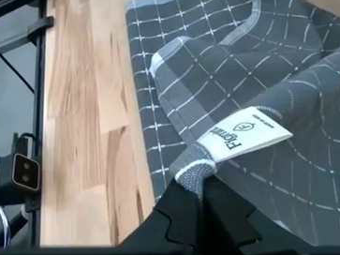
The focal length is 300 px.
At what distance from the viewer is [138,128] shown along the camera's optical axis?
0.41 meters

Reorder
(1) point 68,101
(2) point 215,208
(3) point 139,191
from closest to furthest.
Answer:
(2) point 215,208, (3) point 139,191, (1) point 68,101

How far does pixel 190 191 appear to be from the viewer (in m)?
0.09

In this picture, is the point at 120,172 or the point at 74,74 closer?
the point at 120,172

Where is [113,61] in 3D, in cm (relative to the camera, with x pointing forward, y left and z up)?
(48.3, 8.9, 10.4)

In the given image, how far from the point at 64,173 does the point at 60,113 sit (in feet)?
0.34

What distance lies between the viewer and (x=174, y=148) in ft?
1.19

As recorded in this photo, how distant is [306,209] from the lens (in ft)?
0.88

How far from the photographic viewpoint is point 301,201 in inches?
10.63

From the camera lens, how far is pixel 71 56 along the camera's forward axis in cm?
52.2

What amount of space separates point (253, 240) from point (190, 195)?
2.6 centimetres

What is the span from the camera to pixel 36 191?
0.40 meters

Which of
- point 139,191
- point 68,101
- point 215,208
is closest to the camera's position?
point 215,208

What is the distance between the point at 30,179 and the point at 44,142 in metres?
0.07

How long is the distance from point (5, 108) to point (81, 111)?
4.762 feet

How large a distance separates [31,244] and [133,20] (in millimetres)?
350

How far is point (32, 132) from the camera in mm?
468

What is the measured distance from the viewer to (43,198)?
15.77 inches

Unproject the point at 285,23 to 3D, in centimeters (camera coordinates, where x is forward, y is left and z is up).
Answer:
(39.3, -14.8, 13.3)

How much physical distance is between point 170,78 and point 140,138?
8.7 cm

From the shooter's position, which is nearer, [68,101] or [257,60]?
[257,60]

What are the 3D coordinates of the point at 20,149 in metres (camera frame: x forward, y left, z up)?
(0.411, 0.205, -0.030)

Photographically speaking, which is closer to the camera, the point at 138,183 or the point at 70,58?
the point at 138,183
